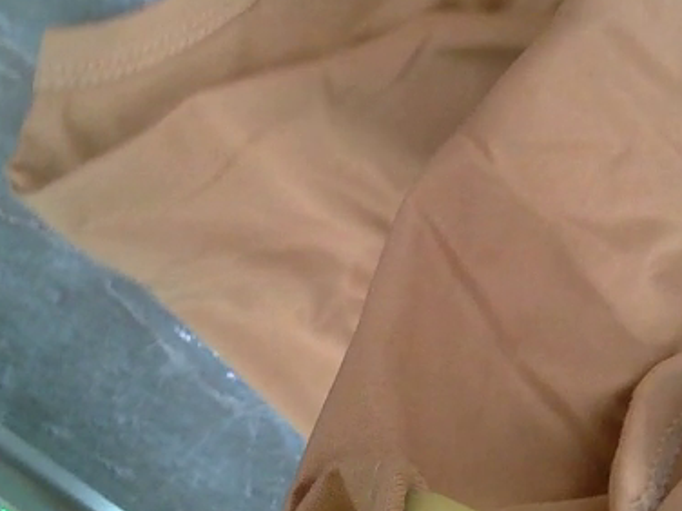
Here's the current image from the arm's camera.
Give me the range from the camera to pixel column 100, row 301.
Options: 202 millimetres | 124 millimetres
202 millimetres
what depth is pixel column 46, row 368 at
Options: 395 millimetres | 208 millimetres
208 millimetres
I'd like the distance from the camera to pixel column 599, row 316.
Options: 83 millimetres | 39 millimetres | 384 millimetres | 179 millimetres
179 millimetres
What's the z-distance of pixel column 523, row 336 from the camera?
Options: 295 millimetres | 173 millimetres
173 millimetres
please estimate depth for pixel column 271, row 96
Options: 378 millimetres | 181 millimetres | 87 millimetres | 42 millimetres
181 millimetres
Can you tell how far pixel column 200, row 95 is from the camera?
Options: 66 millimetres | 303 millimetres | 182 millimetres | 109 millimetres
182 millimetres
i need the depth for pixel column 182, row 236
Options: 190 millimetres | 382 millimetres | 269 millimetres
190 millimetres
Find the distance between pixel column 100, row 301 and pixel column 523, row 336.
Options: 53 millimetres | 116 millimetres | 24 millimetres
116 millimetres
